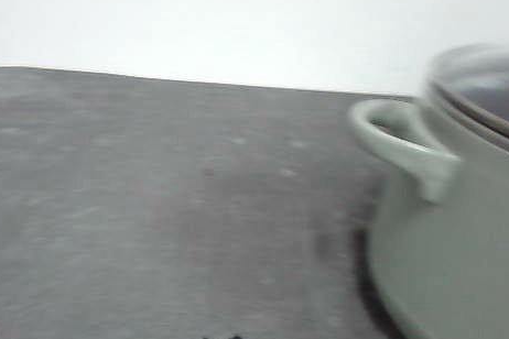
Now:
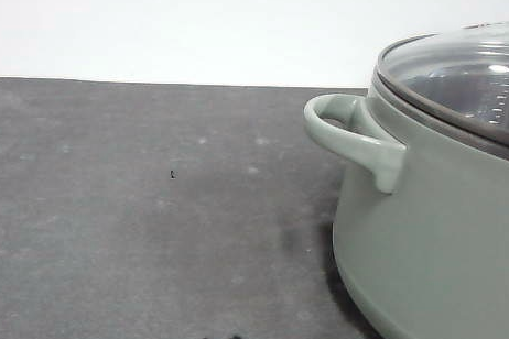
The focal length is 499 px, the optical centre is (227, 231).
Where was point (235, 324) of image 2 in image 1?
[263, 325]
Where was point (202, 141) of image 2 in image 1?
[238, 141]
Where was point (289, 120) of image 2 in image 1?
[327, 124]
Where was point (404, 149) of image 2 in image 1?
[455, 158]
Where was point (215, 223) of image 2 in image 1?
[248, 224]
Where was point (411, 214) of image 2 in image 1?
[455, 225]
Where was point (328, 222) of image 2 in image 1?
[362, 229]
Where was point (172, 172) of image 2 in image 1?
[207, 170]
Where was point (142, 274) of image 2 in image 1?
[173, 270]
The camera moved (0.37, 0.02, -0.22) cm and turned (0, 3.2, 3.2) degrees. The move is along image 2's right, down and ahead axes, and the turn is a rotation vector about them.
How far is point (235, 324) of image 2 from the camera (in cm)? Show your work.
Same point in image 1: (263, 325)
Lens distortion: small
With the camera's turn undone = (263, 325) rotated by (0, -3.2, -3.2) degrees = (240, 323)
Parallax in x = 240 - 235 = 5 px, too small to triangulate
Depth by eye ~ 30.3 cm
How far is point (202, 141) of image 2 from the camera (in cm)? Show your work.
Same point in image 1: (238, 141)
Lens distortion: small
With the camera's turn undone = (238, 141) rotated by (0, -3.2, -3.2) degrees = (205, 141)
Parallax in x = 205 - 202 = 3 px, too small to triangulate
Depth by eye ~ 54.4 cm
